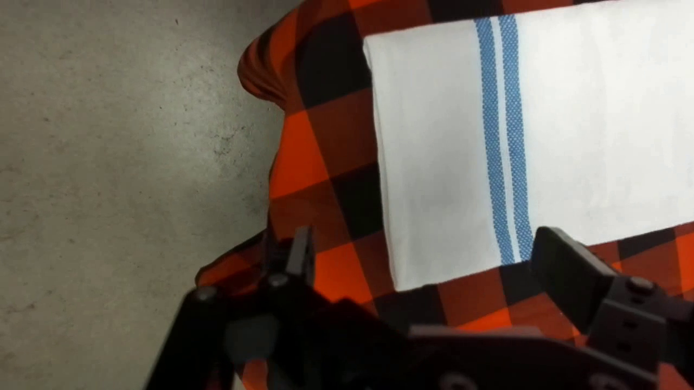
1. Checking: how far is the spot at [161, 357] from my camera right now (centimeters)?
It's roughly 8.7 cm from the lens.
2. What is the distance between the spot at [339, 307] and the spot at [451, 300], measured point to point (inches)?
Around 6.8 in, point to point.
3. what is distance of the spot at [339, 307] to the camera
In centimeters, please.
Somewhere near 9.7 cm.
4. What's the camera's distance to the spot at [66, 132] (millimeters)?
That's 878 mm.
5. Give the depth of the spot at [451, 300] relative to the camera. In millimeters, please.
It's roughly 251 mm from the lens.
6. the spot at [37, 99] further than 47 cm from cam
Yes
